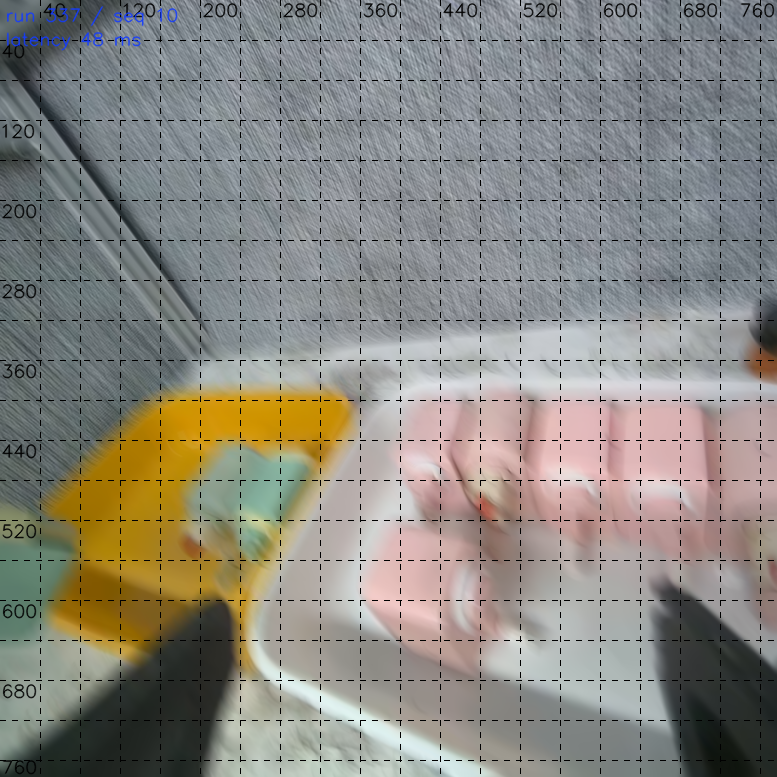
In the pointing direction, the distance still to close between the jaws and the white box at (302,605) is 15.9 cm.
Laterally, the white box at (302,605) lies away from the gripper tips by 10.9 cm left.
